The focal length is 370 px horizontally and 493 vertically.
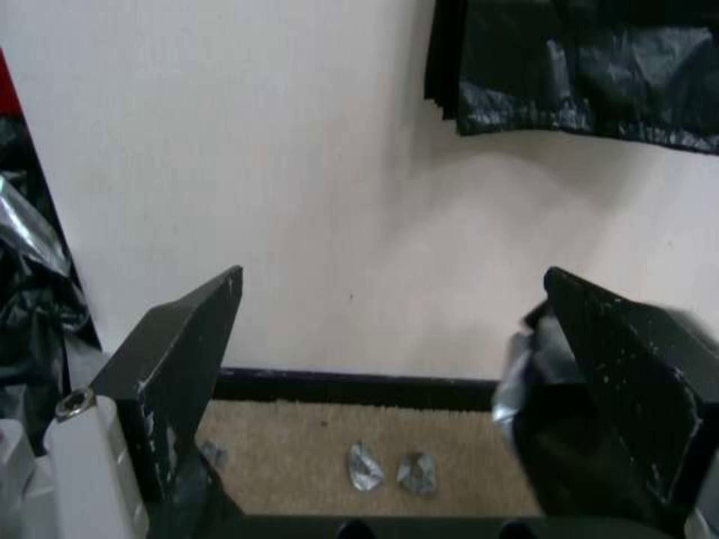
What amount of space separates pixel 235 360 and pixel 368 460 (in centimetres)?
23.0

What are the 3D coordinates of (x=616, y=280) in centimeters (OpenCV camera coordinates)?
(36.0, 0.6, 51.2)

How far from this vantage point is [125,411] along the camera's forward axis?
0.07 metres

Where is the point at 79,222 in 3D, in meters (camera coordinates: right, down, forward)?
(-0.347, -0.048, 0.443)

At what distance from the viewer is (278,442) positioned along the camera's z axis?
546mm

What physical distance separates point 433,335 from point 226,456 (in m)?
0.33

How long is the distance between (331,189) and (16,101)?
1.177 ft

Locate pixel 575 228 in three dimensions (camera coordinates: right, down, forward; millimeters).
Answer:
(279, -44, 475)

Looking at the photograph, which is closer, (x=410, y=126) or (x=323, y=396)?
(x=410, y=126)

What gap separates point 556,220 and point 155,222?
19.88 inches

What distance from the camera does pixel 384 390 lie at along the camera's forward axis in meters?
0.59

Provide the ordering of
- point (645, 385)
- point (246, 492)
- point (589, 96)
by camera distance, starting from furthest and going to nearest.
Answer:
point (246, 492), point (589, 96), point (645, 385)

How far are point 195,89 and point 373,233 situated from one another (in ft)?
0.77

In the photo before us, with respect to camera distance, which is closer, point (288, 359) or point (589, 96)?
point (589, 96)

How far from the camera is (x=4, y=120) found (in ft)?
1.34

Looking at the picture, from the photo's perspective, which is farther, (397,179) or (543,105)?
(397,179)

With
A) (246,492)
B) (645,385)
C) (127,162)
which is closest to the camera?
(645,385)

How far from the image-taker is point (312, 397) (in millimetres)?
589

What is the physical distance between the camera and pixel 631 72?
329mm

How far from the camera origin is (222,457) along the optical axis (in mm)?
520

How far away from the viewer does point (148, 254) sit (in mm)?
467

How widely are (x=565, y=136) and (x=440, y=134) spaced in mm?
148

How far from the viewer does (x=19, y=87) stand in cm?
37.4
